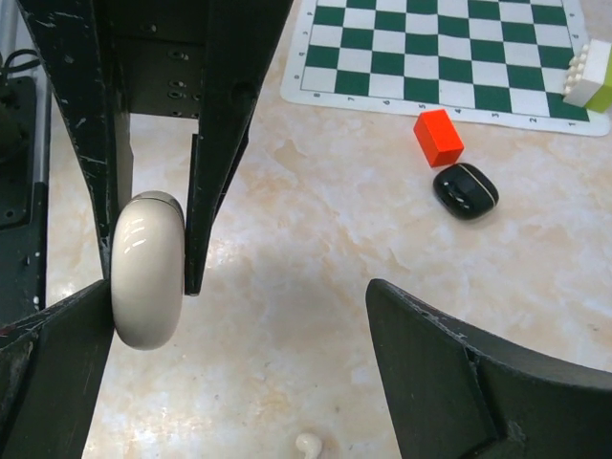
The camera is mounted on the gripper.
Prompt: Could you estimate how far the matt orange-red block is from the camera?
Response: That's 0.391 m.

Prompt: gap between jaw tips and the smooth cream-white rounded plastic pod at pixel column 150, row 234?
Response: About 0.039 m.

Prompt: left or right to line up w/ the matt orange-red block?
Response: My answer: right.

